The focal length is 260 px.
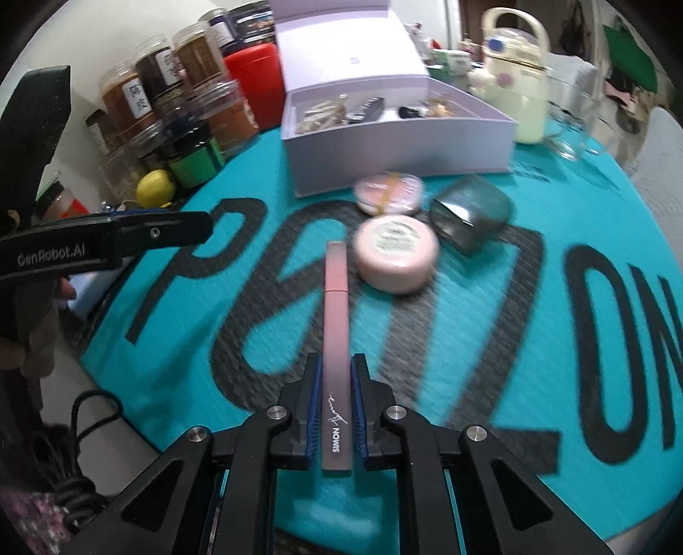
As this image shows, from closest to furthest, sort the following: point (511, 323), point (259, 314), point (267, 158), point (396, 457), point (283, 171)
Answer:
point (396, 457)
point (511, 323)
point (259, 314)
point (283, 171)
point (267, 158)

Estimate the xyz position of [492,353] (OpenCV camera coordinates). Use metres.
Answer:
(0.084, 0.033, 0.121)

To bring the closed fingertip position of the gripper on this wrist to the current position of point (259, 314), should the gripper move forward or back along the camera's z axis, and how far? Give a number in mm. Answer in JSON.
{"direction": "forward", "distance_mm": 30}

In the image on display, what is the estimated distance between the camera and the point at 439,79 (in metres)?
0.35

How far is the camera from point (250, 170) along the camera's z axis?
0.28m

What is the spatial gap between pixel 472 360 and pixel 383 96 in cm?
39.2

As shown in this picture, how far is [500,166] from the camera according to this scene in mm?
206

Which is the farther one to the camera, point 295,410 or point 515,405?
point 515,405

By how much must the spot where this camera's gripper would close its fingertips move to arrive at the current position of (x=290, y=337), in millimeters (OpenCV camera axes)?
(-27, -10, 18)

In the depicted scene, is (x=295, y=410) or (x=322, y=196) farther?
(x=322, y=196)

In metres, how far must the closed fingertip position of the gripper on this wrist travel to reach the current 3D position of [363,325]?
0.03

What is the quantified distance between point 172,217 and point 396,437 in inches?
5.37

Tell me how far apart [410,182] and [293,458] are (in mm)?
198

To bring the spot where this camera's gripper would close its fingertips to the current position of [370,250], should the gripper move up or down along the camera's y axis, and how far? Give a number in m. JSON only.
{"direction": "up", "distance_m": 0.060}

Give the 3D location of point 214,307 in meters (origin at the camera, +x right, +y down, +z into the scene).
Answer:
(-0.084, 0.011, 0.167)

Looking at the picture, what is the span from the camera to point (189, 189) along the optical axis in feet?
0.98

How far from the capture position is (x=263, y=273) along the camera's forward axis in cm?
17.9

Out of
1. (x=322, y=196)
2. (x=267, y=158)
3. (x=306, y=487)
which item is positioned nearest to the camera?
(x=306, y=487)

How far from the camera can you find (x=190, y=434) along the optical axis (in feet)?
0.20

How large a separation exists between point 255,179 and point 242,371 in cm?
21.6

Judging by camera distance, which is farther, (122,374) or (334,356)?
(122,374)

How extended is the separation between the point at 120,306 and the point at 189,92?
0.31 m

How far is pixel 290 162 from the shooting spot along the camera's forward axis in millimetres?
195

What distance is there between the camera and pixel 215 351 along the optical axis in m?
0.15

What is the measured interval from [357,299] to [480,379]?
0.275ft

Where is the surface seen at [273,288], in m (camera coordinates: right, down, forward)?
(-0.041, -0.002, 0.170)

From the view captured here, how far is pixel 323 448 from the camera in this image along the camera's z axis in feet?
0.30
